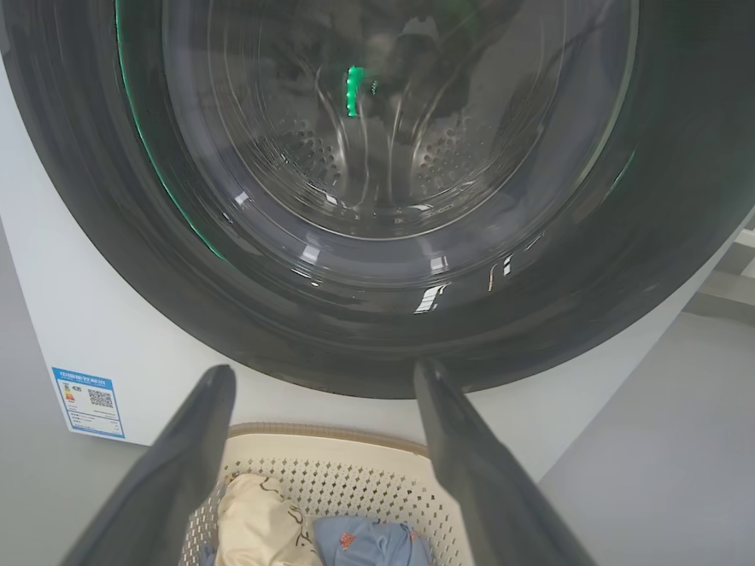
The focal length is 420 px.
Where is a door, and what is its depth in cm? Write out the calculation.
Position in the image: (645, 213)
Edge pixels: (63, 199), (754, 199)
Size in the image = 754 − 63 = 691 px
Physical size ≈ 46.5 cm
Distance from the camera = focal length × physical size / size in the image = 420 × 46.5 / 691 = 28.3 cm
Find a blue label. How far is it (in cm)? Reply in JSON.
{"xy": [88, 403], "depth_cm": 48.0}
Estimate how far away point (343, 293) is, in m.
0.35
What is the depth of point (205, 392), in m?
0.09
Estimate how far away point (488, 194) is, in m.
0.34
